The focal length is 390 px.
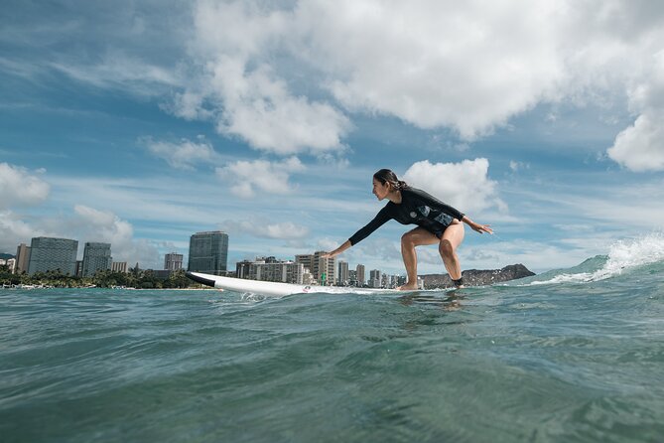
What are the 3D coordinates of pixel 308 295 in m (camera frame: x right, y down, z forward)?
(-0.54, 1.67, 8.90)

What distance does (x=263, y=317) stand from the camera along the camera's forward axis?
5.91 m

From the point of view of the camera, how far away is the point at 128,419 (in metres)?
2.27

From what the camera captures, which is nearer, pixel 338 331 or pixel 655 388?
pixel 655 388

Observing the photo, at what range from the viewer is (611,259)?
1944 centimetres

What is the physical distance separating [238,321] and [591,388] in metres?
4.32

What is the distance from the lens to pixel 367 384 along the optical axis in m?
2.61

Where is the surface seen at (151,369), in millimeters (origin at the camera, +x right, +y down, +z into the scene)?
(-1482, 1209, 3234)

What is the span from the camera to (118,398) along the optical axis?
8.54 feet

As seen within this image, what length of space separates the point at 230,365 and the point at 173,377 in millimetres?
447

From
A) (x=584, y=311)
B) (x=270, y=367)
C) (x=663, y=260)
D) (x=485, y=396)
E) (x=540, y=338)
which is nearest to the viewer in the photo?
(x=485, y=396)

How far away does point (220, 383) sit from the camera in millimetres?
2793

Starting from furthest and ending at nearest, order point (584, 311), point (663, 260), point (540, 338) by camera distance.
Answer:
point (663, 260) > point (584, 311) > point (540, 338)

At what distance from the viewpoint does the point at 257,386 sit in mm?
2709

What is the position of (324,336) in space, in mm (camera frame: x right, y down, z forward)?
(-81, 1174, 4039)

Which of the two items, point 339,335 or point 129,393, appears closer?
point 129,393

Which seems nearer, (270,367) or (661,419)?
(661,419)

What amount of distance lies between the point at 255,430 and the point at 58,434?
42.9 inches

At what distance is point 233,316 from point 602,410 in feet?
16.7

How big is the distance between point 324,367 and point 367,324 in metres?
1.66

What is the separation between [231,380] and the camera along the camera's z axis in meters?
2.85

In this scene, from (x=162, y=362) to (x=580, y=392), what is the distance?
10.3 ft

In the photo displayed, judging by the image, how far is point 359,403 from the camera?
2.31m
